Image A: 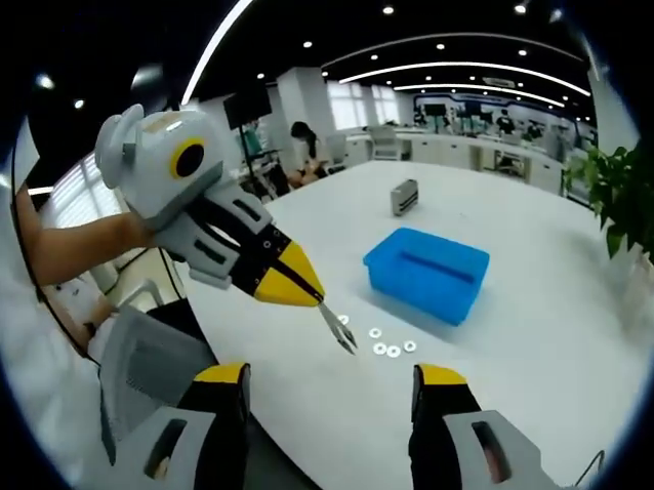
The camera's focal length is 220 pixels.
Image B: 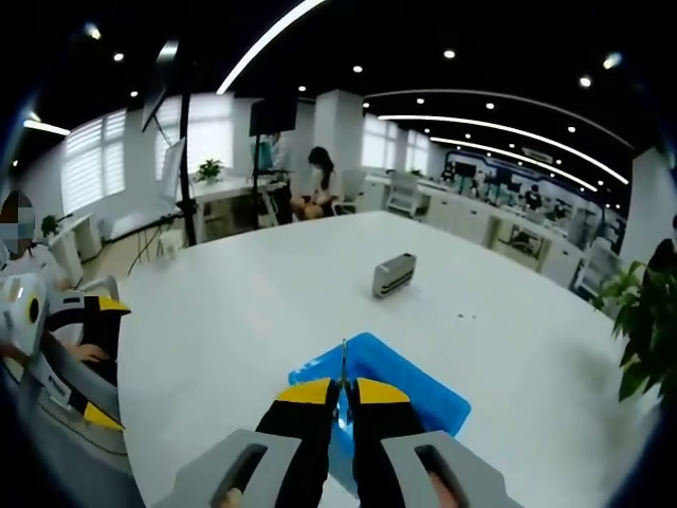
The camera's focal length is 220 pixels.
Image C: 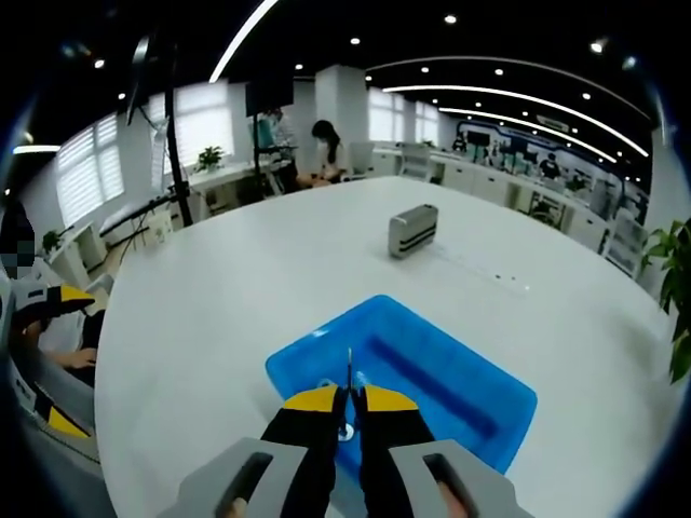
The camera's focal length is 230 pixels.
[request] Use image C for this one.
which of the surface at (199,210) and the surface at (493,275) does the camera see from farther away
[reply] The surface at (199,210).
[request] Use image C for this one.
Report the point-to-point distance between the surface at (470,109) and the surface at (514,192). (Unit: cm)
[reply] Roughly 413.4 cm.
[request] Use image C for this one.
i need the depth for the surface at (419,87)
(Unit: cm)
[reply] Roughly 368.4 cm.
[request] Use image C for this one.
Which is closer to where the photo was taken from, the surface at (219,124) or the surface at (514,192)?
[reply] The surface at (514,192).
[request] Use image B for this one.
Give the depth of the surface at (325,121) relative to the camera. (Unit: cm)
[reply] Roughly 355.0 cm.
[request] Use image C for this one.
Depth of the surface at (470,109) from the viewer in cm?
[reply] Roughly 412.3 cm.
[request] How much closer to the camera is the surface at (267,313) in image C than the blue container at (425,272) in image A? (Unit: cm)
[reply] 7.2 cm.
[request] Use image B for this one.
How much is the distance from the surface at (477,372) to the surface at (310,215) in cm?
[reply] Roughly 206.2 cm.
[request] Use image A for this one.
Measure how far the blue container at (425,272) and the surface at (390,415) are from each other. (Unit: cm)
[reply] Roughly 23.5 cm.
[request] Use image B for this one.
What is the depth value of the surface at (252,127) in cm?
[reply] Roughly 158.5 cm.
